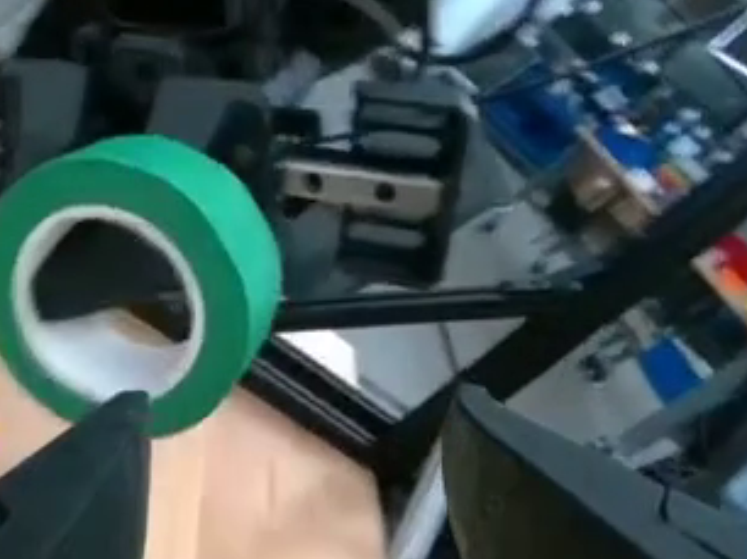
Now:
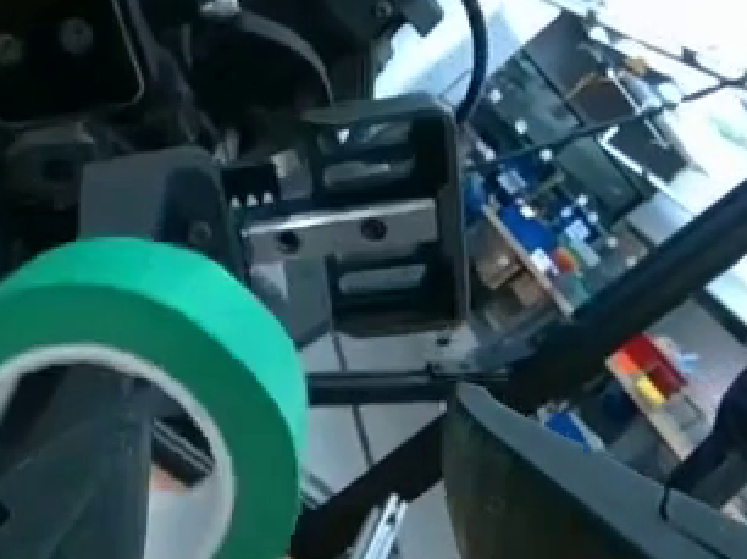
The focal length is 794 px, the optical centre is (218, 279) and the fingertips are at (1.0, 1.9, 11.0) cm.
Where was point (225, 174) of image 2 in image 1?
[275, 113]
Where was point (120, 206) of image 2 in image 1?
[184, 118]
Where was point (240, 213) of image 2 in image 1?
[280, 146]
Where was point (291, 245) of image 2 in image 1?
[316, 186]
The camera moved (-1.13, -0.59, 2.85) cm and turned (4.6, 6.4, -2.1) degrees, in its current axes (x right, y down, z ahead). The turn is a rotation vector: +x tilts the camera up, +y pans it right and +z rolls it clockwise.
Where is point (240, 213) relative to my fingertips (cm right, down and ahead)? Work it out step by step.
In image 1: (280, 146)
Lens distortion: small
Without the rotation = (280, 146) rotated by (-4.6, -6.4, 2.1) degrees = (195, 212)
Disparity in x = 195 - 240 = -45 px
Pixels from centre = 195 - 218 = -23 px
Depth = (focal length * move right - pixels from centre * move ahead) / disparity = (794 * (-1.13) - (-23) * 2.85) / (-45) = (-897.22 - (-65.55)) / (-45) = -831.67 / (-45) = 18.5 cm
Right of the camera = (x - centre x) * depth / focal length = (240 - 218) * 18.5 / 794 = 0.5 cm
Down from the camera = (y - centre y) * depth / focal length = (213 - 279) * 18.5 / 794 = -1.5 cm
Offset = (right, down, depth) - fingertips = (0.5, -1.5, 18.5) - (1.0, 1.9, 11.0) = (-0.5, -3.4, 7.5) cm
Would the fingertips close on that exact spot? no
